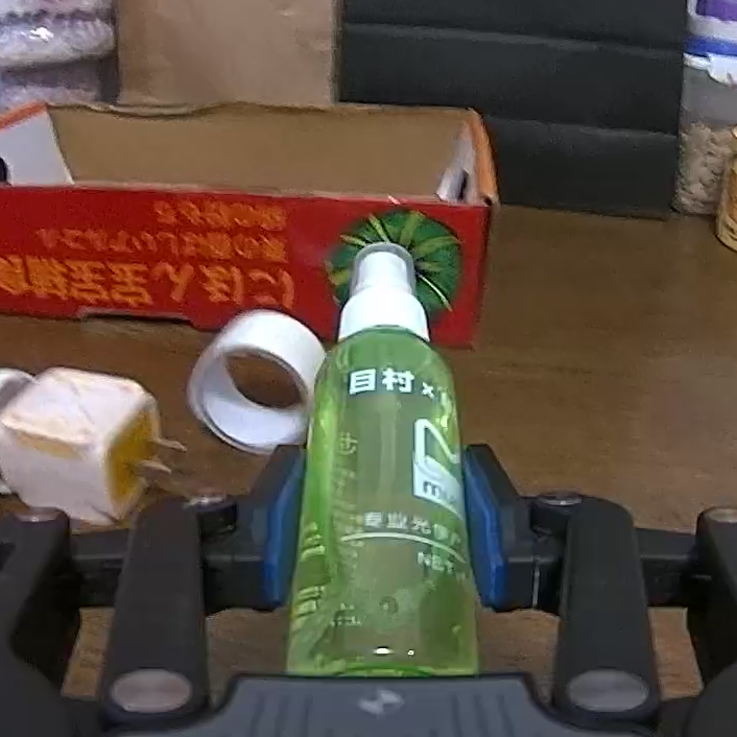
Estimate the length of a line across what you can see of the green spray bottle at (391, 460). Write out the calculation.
Real span ~ 2.7 cm
Opposite edges: (306, 460), (461, 460)
Span in pixels = 461 - 306 = 155 px
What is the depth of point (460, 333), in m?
0.352
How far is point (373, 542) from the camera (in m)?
0.114
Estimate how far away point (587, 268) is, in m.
0.460
